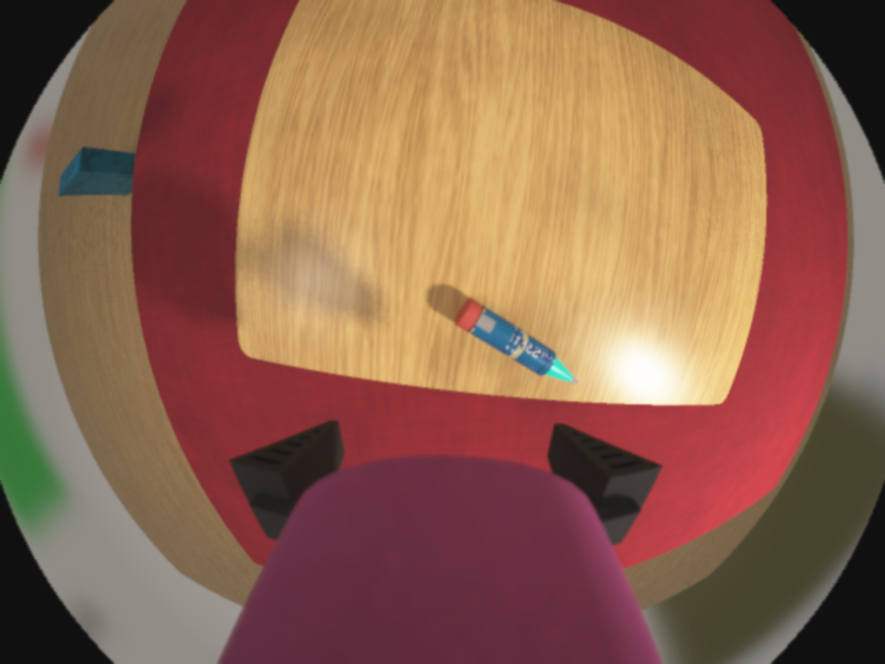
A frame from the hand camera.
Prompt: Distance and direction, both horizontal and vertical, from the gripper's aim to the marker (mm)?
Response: right: 34 millimetres and up: 27 millimetres

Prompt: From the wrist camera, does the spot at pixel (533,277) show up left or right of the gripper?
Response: right

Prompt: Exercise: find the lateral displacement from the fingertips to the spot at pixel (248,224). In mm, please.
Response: left: 127 millimetres

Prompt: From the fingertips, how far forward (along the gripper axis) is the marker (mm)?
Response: 51 millimetres

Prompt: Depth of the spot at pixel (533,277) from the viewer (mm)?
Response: 157 millimetres

